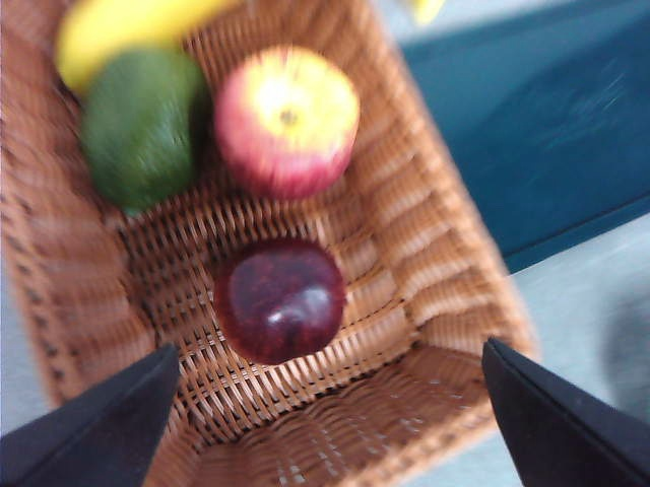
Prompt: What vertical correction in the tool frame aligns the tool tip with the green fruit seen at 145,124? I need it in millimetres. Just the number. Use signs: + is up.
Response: 49

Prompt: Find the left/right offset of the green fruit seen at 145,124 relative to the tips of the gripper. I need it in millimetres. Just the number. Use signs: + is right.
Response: -85

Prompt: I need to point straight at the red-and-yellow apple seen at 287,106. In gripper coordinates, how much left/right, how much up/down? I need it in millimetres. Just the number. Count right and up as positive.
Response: -21, 56

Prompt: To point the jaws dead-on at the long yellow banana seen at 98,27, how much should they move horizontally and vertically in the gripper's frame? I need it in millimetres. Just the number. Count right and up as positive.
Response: -116, 91

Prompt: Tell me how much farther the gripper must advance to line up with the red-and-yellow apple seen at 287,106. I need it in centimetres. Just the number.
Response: 11.2

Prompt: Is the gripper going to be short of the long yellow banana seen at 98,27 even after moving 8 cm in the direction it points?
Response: yes

